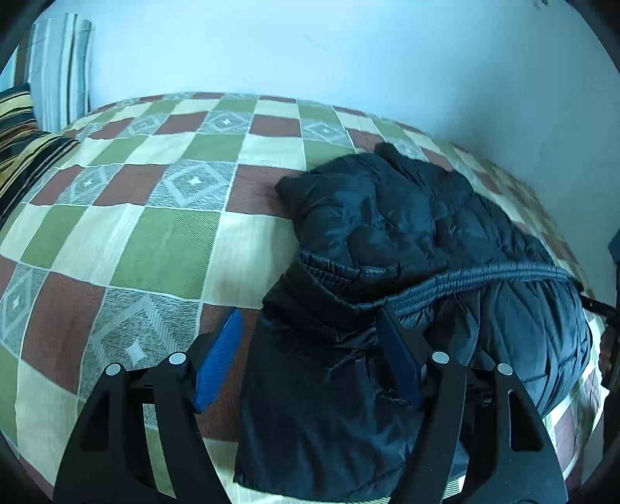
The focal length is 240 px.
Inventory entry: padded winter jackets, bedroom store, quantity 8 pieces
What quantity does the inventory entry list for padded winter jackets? 8 pieces
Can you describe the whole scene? A dark, quilted garment is bunched up on a bed covered with a green, brown and cream checked spread. Black gripper parts with blue pads reach in from the bottom edge, and a plain pale wall stands behind the bed. Striped fabric is visible at the left side.
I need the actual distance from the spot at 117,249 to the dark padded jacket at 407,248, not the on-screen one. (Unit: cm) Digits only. 28.1
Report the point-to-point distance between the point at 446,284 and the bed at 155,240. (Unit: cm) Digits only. 27.1
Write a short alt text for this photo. A dark puffy jacket lies crumpled on a patchwork-patterned bedspread, with black and blue gripper fingers in the foreground.
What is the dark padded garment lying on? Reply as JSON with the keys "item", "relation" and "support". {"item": "dark padded garment", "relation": "on", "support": "checked bedspread"}
